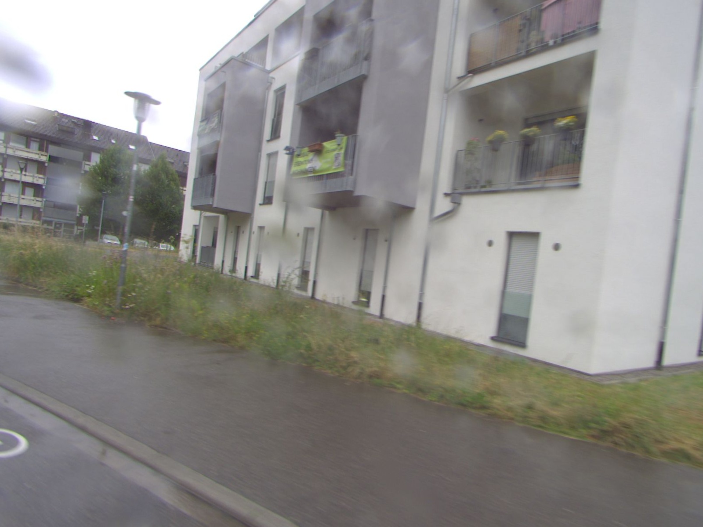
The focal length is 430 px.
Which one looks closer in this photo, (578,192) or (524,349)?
(578,192)

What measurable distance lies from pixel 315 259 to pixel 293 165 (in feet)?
12.3

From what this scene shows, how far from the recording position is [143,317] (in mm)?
8569

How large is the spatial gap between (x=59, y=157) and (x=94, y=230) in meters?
10.1

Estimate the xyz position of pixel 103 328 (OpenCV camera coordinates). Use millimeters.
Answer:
(-4457, 1133, 8112)

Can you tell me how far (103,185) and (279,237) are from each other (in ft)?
144

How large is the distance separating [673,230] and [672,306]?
5.75 feet

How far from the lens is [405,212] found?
1245 cm

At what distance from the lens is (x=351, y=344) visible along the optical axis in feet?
22.6

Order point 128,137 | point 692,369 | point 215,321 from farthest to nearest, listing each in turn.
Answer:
point 128,137 > point 692,369 > point 215,321

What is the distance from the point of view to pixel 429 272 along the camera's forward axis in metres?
11.4

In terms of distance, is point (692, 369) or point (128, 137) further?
point (128, 137)

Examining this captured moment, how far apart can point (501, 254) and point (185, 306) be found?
6.75 metres

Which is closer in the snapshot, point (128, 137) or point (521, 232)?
point (521, 232)

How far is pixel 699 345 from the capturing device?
1130 cm

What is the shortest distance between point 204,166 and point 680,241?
21.4 meters

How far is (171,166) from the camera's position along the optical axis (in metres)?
59.7

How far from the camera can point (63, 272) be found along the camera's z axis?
1134 cm

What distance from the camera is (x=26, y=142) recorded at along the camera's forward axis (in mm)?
55832

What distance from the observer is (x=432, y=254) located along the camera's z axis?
37.4ft

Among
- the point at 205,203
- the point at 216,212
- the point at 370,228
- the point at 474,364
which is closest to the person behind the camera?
the point at 474,364

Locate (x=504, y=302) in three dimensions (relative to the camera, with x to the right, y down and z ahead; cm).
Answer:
(345, 85, 954)

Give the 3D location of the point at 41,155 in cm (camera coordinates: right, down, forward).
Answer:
(-3746, -1262, 5577)
